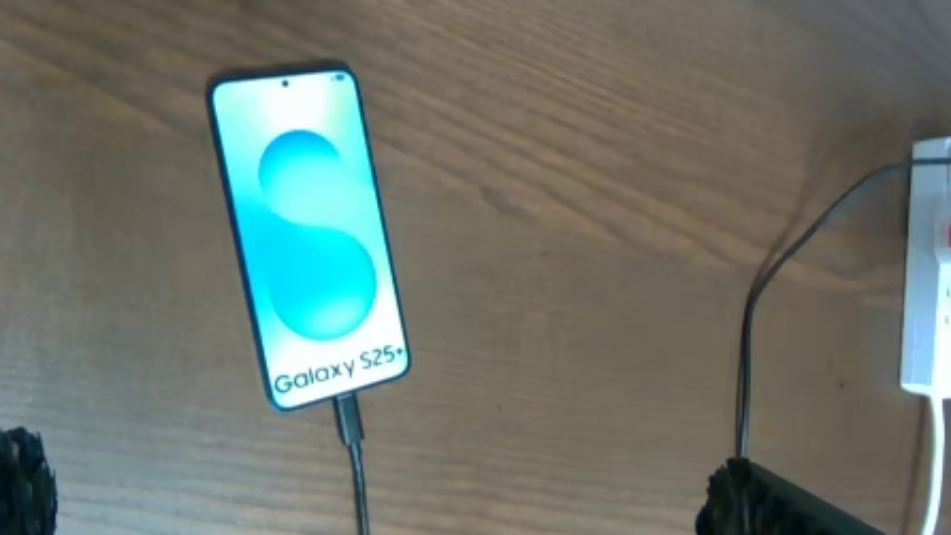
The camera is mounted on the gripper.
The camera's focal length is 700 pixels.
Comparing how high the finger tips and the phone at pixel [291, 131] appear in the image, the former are lower.
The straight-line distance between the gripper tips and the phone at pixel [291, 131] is 254 millimeters.
